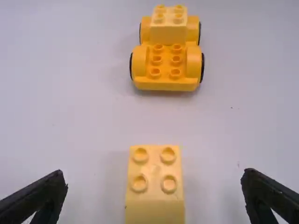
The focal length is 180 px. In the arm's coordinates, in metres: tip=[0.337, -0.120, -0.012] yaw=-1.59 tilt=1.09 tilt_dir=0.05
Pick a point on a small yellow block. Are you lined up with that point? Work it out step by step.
Small yellow block: pixel (154, 205)
Where the gripper would land if it went straight down: (155, 182)
Offset right in the picture ≈ -0.001 m
Offset up in the picture ≈ -0.011 m
Picture right, in the arm's axes = (cos(yaw), sin(yaw)) = (cos(-1.59), sin(-1.59)) = (-0.019, -1.000)
Picture up, in the arm's axes = (-sin(yaw), cos(yaw)) = (1.000, -0.019)
Move = offset right × picture right + offset up × picture up = -0.001 × (-0.019, -1.000) + (-0.011) × (1.000, -0.019) = (-0.011, 0.001) m
Target = tip + move = (0.337, -0.120) + (-0.011, 0.001) = (0.326, -0.119) m
Length of the move = √((-0.011)² + 0.001²) = 0.011 m
Lined up (within 0.02 m)? 0.011 < 0.02, so yes
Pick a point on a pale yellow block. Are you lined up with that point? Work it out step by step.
Pale yellow block: pixel (168, 28)
Where the gripper would land if it went straight down: (155, 182)
Offset right in the picture ≈ 0.015 m
Offset up in the picture ≈ 0.124 m
Picture right, in the arm's axes = (cos(yaw), sin(yaw)) = (cos(-1.59), sin(-1.59)) = (-0.019, -1.000)
Picture up, in the arm's axes = (-sin(yaw), cos(yaw)) = (1.000, -0.019)
Move = offset right × picture right + offset up × picture up = 0.015 × (-0.019, -1.000) + 0.124 × (1.000, -0.019) = (0.124, -0.017) m
Target = tip + move = (0.337, -0.120) + (0.124, -0.017) = (0.461, -0.137) m
Length of the move = √(0.124² + (-0.017)²) = 0.125 m
Lined up (within 0.02 m)? 0.125 ≥ 0.02, so no
